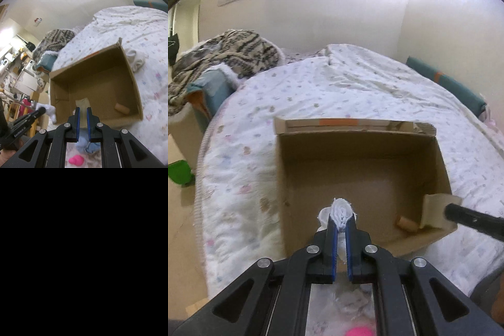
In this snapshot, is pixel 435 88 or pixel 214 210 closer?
pixel 214 210

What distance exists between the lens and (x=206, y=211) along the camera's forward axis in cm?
23.7

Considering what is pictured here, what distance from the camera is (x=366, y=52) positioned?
3.460ft

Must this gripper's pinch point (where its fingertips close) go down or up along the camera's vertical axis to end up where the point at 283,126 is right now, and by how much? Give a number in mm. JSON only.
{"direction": "up", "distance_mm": 101}

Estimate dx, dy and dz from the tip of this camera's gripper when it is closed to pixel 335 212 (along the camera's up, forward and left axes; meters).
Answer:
(0.009, -0.017, 0.004)

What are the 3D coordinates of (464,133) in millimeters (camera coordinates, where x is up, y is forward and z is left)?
(185, 606, -656)

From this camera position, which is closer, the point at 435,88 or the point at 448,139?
the point at 448,139

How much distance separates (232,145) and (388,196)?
0.39 meters

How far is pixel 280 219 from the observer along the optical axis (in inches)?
6.62

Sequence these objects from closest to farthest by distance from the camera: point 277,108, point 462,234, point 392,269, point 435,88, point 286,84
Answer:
point 392,269
point 462,234
point 277,108
point 286,84
point 435,88

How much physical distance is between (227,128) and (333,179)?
1.043 feet

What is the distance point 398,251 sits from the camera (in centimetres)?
19.2

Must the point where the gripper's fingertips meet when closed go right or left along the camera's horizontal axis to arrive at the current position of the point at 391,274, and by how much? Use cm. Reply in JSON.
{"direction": "right", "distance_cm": 2.1}

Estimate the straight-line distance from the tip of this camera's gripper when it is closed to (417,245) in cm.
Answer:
16.0

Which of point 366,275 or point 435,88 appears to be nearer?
point 366,275

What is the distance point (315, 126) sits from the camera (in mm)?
386

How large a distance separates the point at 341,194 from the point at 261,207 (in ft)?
0.52

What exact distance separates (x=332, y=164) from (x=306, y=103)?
363mm

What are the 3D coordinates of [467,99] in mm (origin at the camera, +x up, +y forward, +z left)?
(512, 775, -938)

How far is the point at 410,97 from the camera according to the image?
759 millimetres

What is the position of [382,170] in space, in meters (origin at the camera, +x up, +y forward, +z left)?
(-0.004, 0.332, -0.099)

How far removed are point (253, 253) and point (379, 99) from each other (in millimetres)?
732

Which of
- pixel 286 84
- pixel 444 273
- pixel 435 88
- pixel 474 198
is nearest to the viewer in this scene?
pixel 444 273

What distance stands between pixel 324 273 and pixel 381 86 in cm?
93.6

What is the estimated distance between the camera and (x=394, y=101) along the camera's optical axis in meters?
0.71

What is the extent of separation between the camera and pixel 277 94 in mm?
548

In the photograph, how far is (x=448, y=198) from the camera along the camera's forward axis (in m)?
0.15
